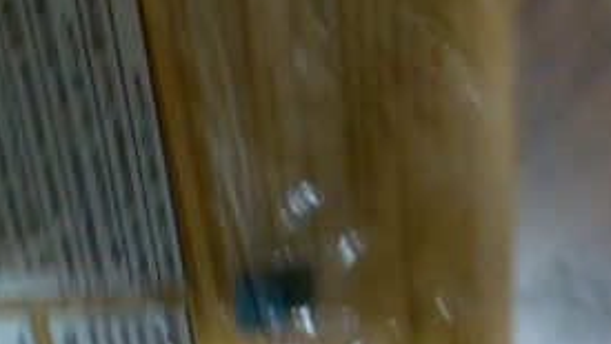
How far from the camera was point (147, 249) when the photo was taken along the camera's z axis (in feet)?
0.275

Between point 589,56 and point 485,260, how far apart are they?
40mm

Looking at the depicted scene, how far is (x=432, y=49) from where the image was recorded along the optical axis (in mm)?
87

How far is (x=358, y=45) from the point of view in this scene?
8.3 centimetres

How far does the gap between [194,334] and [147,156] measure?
2.4cm

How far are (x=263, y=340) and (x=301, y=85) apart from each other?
1.28 inches

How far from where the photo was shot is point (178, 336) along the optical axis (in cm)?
8.9

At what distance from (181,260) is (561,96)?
68mm

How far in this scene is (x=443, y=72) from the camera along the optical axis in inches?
3.47

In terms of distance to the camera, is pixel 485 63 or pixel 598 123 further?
pixel 598 123

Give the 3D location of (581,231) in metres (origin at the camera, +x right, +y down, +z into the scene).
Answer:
(0.045, 0.010, 0.131)

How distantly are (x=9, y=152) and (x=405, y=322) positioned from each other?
5.4 centimetres

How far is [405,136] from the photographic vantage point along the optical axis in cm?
8.8

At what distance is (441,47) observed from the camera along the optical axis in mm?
87

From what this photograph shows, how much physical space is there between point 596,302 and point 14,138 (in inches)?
4.11

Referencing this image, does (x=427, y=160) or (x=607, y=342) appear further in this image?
(x=607, y=342)

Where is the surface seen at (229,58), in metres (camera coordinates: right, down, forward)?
(-0.008, -0.012, 0.079)

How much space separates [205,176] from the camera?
0.082 m

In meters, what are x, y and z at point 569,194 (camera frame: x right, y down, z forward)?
(0.042, 0.004, 0.128)

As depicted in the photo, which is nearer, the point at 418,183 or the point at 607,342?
the point at 418,183

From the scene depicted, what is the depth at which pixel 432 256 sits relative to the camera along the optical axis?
95 mm
